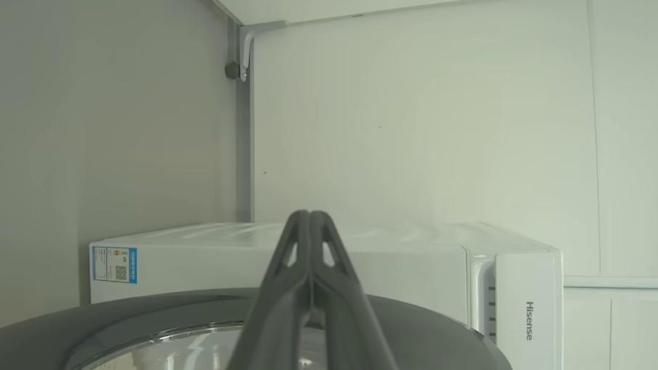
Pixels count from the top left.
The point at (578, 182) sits 33.9 in from the camera.
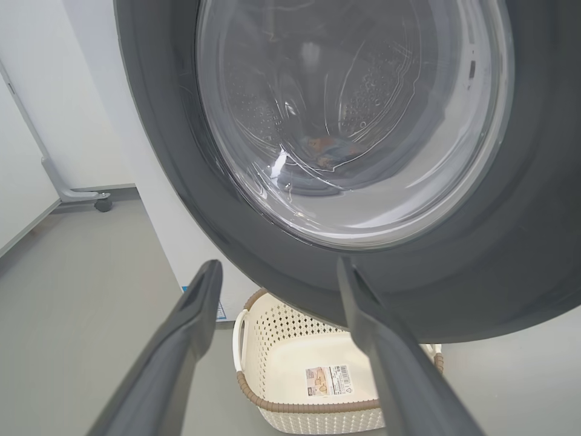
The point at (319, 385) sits 19.6 in from the camera.
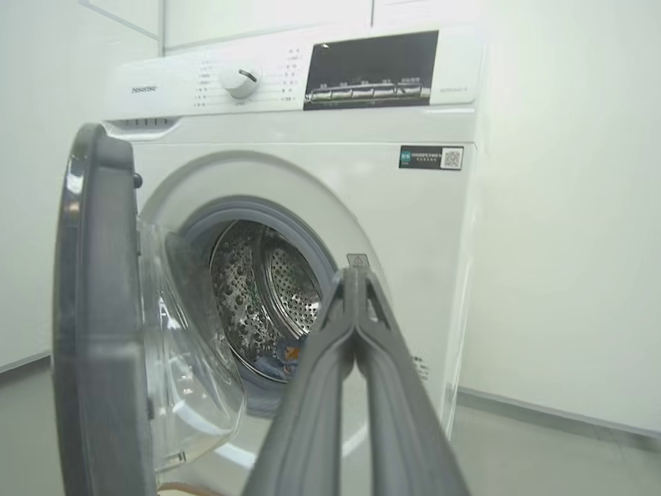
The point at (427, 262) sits 13.3 in from the camera.
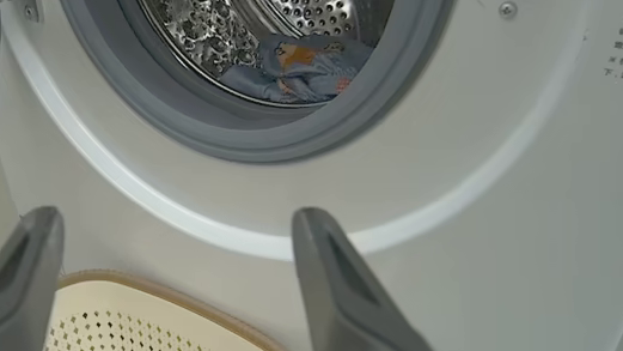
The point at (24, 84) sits 19.9 in from the camera.
